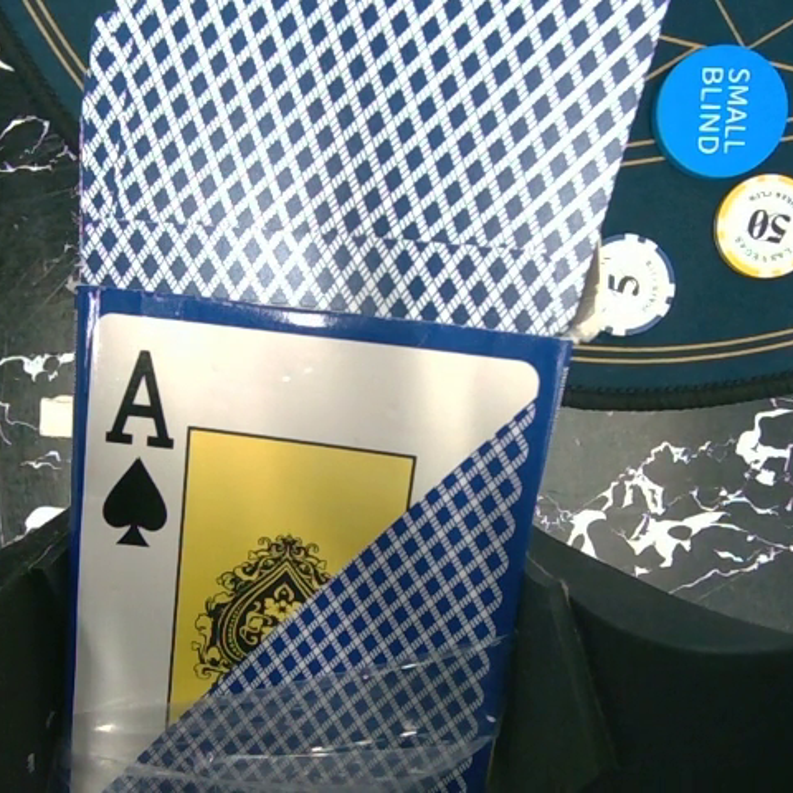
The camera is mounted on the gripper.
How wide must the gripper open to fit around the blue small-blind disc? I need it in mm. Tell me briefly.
Maybe 51 millimeters.
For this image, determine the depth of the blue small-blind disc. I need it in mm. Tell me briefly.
The depth is 274 millimeters.
